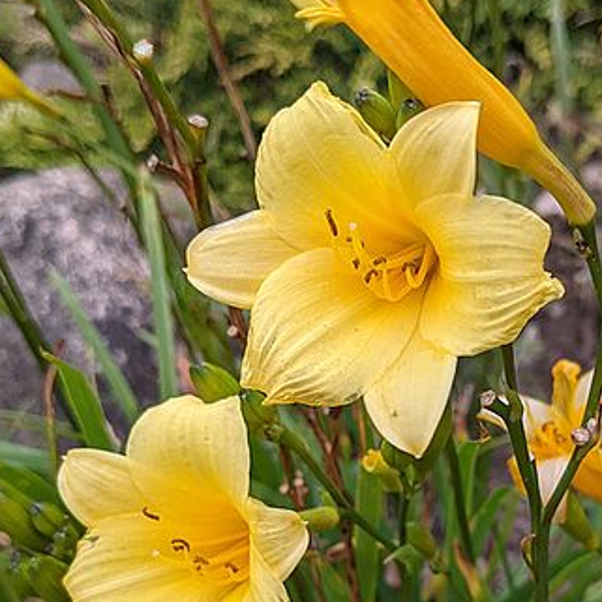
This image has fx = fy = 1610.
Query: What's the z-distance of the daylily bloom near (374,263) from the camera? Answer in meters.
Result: about 0.355 meters
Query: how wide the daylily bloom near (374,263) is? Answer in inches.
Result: about 2.8 inches
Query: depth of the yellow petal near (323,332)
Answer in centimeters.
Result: about 34.8 centimeters
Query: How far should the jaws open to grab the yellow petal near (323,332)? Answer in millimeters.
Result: about 33 millimeters
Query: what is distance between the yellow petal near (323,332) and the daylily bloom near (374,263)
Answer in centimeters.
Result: about 2.1 centimeters
